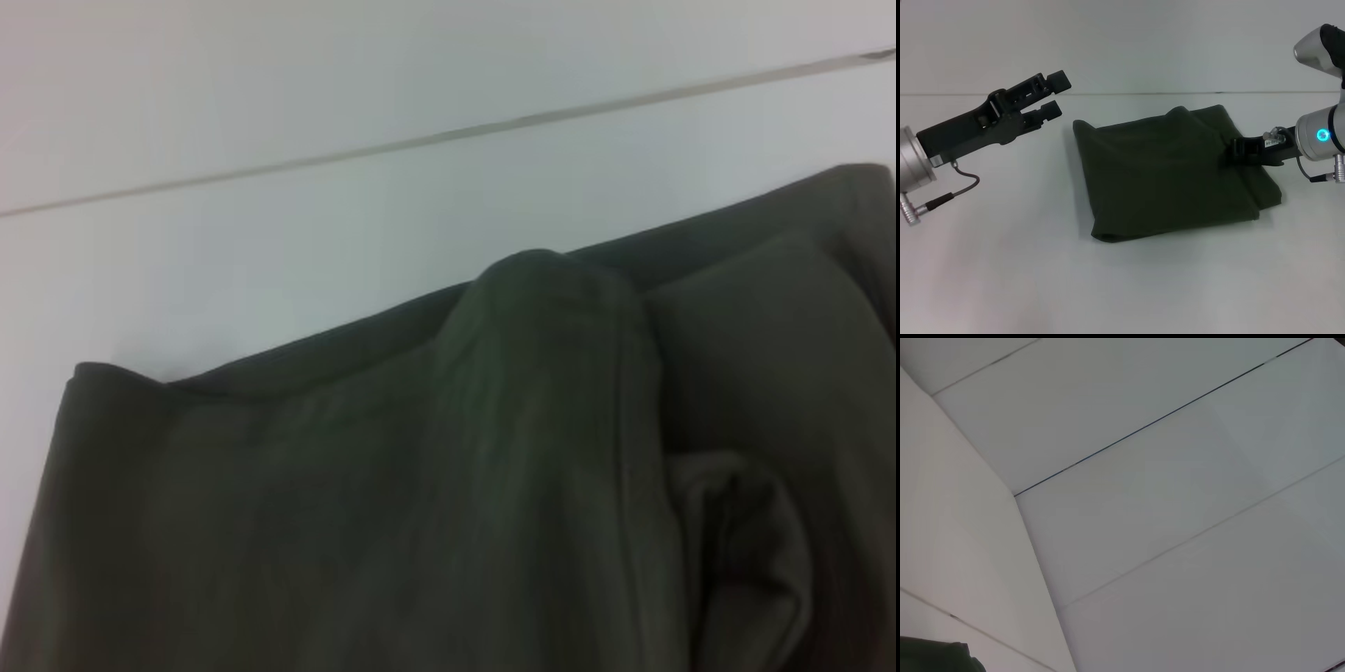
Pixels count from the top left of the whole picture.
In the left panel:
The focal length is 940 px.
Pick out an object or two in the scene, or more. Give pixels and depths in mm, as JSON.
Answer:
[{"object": "shirt", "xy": [449, 512], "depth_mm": 270}]

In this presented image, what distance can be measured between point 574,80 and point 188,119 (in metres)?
0.187

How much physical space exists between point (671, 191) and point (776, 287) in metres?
0.048

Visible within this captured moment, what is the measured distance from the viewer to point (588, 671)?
223 millimetres

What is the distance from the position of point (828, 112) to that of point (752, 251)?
0.049 m

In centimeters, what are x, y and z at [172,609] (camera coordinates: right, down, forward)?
(-8.8, 8.7, 30.2)

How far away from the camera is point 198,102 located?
0.429 meters

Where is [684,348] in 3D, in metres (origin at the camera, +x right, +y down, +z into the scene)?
(0.066, 0.003, 0.263)

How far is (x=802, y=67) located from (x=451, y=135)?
0.397 ft

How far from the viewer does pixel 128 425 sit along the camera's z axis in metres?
0.340

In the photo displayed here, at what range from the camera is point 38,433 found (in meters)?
0.376

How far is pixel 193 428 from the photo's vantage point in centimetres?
33.6

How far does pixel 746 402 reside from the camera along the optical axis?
0.249 m

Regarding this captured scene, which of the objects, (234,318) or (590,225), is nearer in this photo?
(590,225)

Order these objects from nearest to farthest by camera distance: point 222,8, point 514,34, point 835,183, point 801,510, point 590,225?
1. point 801,510
2. point 835,183
3. point 590,225
4. point 514,34
5. point 222,8

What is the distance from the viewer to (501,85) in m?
0.345

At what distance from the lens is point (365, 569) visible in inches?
10.93
